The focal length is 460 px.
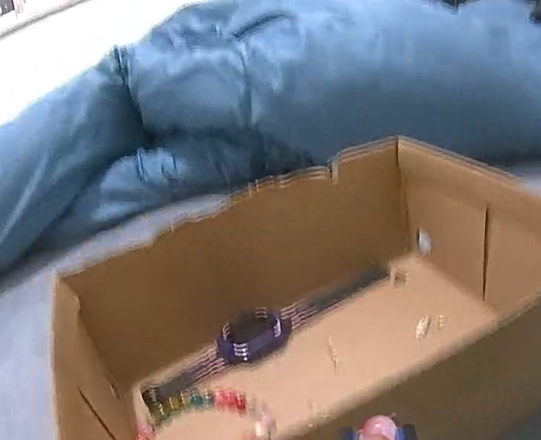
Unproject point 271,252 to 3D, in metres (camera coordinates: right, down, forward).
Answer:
(0.001, 0.025, 0.367)

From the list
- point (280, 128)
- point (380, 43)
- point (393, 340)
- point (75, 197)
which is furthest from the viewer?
point (75, 197)

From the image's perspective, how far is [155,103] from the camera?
62.0 cm

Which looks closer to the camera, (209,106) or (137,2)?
(209,106)

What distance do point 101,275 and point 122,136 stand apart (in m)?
0.404

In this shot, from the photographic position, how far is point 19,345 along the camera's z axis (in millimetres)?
450

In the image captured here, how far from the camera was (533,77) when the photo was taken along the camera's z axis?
47.9 cm

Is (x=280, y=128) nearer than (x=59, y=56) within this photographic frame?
Yes

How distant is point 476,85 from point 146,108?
0.436 meters

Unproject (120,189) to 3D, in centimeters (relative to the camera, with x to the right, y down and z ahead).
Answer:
(-22.1, -5.3, 65.8)

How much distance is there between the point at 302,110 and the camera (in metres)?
0.528

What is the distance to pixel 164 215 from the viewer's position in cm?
65.3

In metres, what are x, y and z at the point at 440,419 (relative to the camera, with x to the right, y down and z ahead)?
(0.073, 0.086, 0.177)

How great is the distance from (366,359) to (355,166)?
15.6 centimetres

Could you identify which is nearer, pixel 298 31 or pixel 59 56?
pixel 298 31

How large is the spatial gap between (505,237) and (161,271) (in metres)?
0.247

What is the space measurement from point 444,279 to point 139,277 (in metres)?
0.250

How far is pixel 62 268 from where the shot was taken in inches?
23.31

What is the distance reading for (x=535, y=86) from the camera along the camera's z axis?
1.571 feet

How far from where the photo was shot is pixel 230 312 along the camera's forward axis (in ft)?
1.202

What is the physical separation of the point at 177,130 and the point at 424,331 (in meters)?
0.487

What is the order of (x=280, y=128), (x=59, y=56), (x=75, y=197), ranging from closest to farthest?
(x=280, y=128)
(x=75, y=197)
(x=59, y=56)

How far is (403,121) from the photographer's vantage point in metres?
0.519
